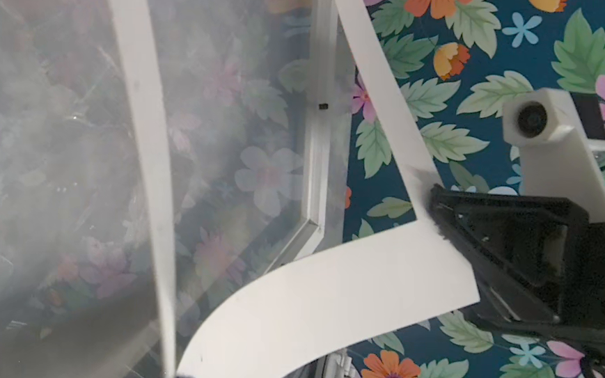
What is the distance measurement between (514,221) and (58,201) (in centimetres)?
25.4

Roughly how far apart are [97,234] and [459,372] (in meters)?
0.618

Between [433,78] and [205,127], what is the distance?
407 mm

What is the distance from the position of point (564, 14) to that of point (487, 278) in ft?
1.167

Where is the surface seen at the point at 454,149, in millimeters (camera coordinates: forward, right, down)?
(612, 167, -47)

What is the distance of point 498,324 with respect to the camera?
12.47 inches

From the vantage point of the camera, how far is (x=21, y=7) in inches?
4.90

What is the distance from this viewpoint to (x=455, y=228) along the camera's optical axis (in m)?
0.286

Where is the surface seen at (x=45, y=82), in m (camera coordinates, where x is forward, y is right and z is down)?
(0.139, -0.086, -0.033)

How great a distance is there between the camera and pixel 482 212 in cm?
29.5

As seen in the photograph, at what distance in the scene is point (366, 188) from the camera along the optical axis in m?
0.659

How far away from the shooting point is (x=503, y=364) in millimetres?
675

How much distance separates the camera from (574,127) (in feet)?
1.078

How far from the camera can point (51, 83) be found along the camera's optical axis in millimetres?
141

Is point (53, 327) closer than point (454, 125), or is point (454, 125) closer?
point (53, 327)

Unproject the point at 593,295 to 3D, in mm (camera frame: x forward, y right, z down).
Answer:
(282, 136, 47)

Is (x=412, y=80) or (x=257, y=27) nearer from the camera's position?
(x=257, y=27)

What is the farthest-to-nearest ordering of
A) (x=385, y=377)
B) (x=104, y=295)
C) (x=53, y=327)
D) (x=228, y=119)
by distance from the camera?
(x=385, y=377) → (x=228, y=119) → (x=104, y=295) → (x=53, y=327)

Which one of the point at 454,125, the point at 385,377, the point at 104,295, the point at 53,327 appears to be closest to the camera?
the point at 53,327

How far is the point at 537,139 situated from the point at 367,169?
12.61 inches

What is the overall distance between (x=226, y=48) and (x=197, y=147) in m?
0.057

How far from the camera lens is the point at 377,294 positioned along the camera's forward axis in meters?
0.268
